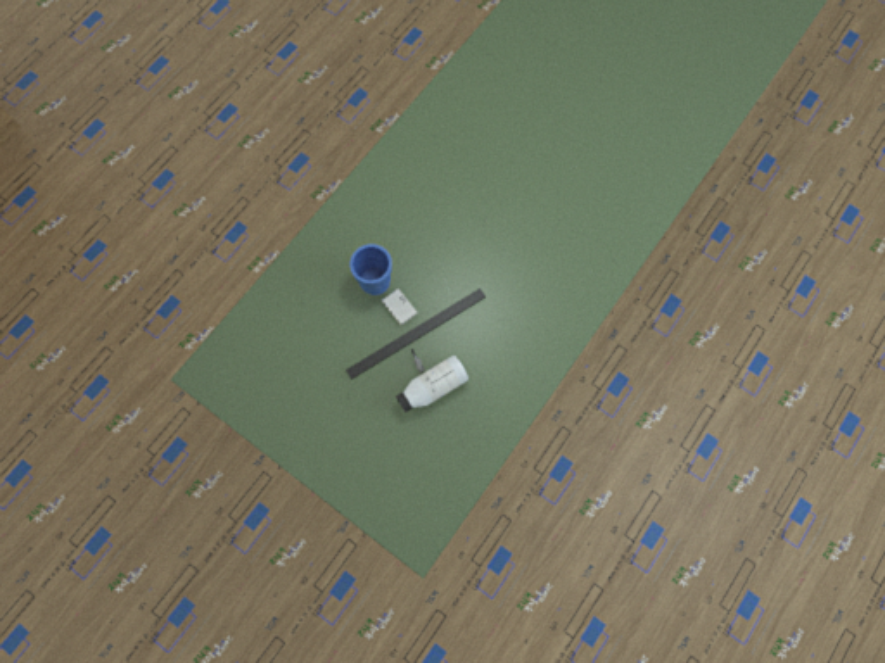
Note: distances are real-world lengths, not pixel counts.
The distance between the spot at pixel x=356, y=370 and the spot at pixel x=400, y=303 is 0.130 m.
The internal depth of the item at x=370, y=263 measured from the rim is 0.072 m.
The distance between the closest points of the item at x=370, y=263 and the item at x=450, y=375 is 0.153 m.
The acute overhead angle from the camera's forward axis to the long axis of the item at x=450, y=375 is 54 deg.
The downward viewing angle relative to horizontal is 74 deg.
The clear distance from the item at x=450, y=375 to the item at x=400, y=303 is 0.092 m.
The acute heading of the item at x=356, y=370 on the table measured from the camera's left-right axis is 33 deg.
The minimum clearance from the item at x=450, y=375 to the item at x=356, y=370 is 0.059 m.
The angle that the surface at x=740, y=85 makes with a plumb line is 90 deg.
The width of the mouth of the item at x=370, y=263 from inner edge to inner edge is 0.056 m.
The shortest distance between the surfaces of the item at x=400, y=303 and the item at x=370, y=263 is 0.011 m.
